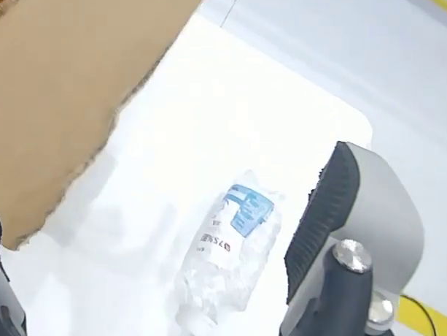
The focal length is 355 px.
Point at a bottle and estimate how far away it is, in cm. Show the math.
Position in the image: (233, 249)
Opposite edges: (193, 240), (261, 272)
Span in the image = sqrt((261 - 193)^2 + (272 - 240)^2) = 75 px
Real span: about 7.8 cm
Depth = focal length * real span / span in the image = 355 * 7.8 / 75 = 36.9 cm
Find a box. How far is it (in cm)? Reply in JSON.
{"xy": [118, 36], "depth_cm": 25.0}
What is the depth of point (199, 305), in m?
0.33
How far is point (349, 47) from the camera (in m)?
1.51
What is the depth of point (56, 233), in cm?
35.1
